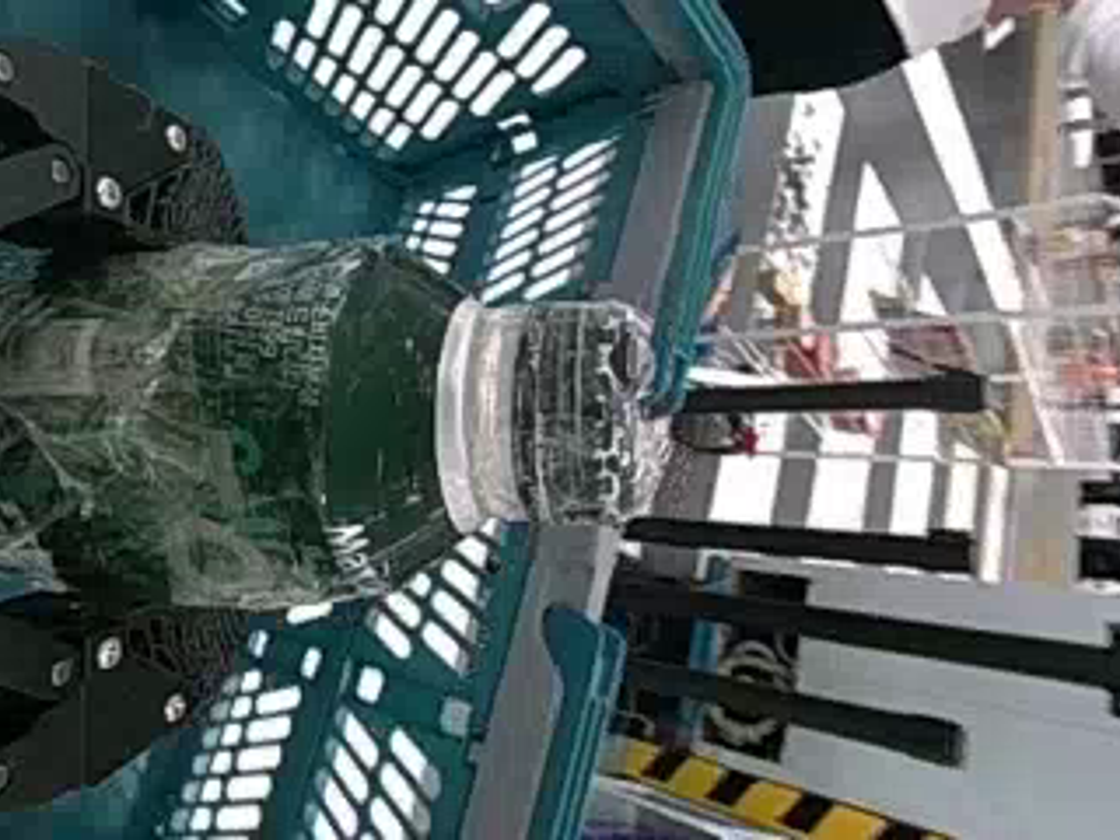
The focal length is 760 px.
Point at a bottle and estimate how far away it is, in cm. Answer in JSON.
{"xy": [218, 428], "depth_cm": 12.6}
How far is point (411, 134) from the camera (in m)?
0.446
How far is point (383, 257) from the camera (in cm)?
13.9
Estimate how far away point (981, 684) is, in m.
1.667
